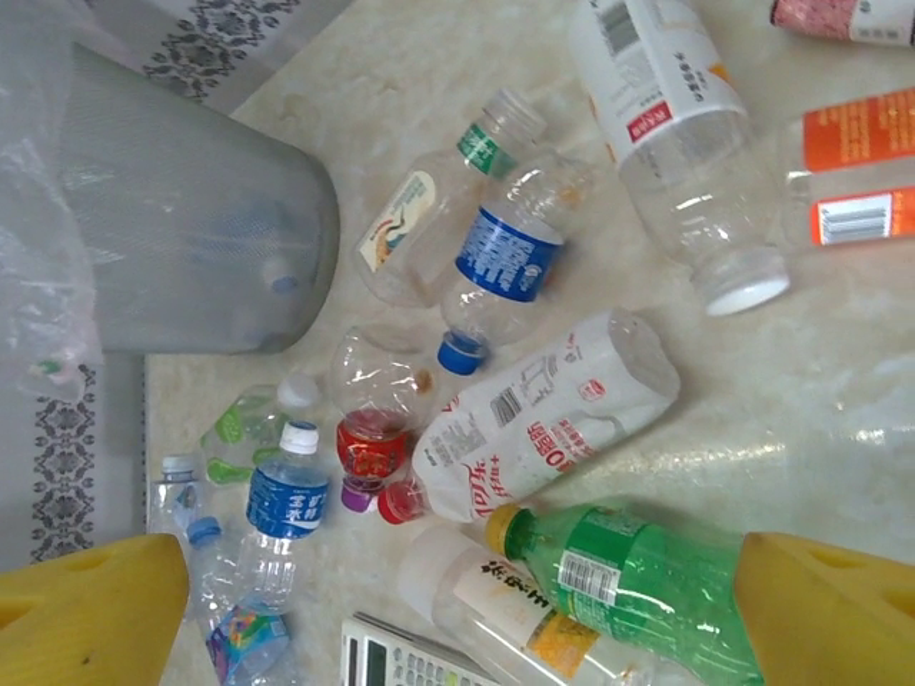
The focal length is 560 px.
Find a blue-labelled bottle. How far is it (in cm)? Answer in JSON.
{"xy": [288, 499], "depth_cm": 45.7}
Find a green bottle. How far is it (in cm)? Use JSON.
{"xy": [649, 585], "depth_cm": 26.2}
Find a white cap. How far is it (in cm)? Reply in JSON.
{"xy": [433, 550], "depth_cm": 36.0}
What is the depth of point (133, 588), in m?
0.079
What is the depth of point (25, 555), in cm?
71.6
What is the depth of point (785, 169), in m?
0.232
